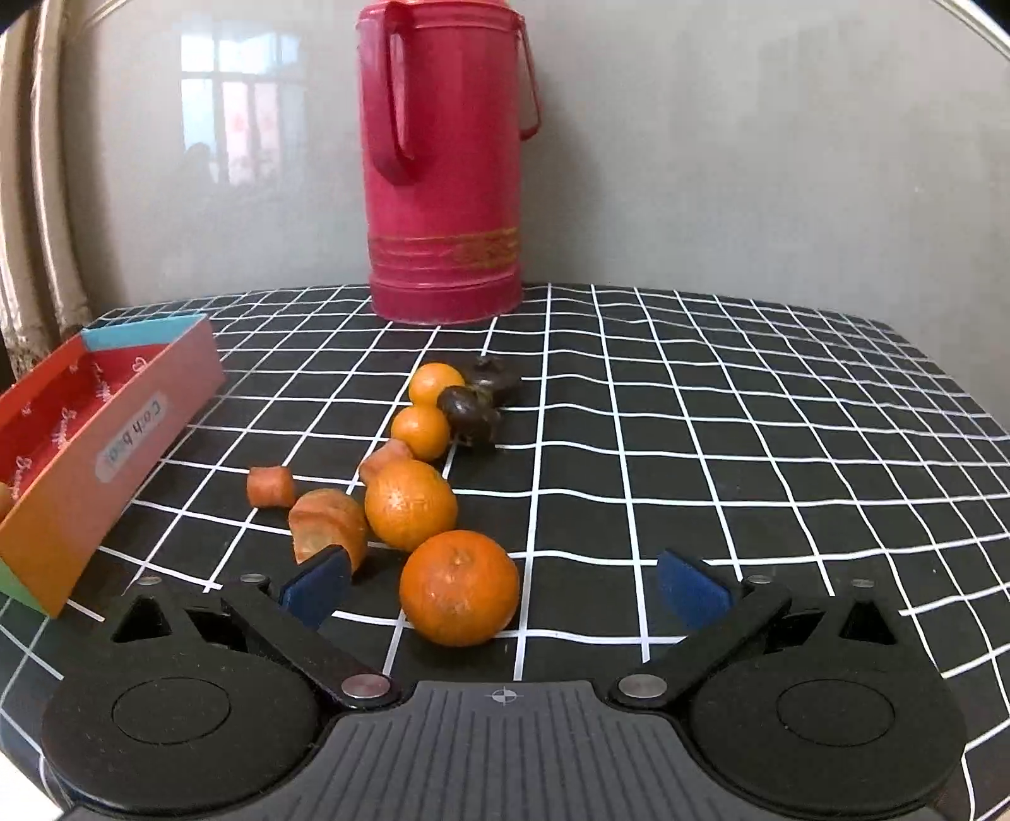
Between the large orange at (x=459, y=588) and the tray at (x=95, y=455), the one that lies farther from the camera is the tray.
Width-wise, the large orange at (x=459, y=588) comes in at 0.041 m.
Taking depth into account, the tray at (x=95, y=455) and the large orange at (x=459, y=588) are 0.208 m apart.
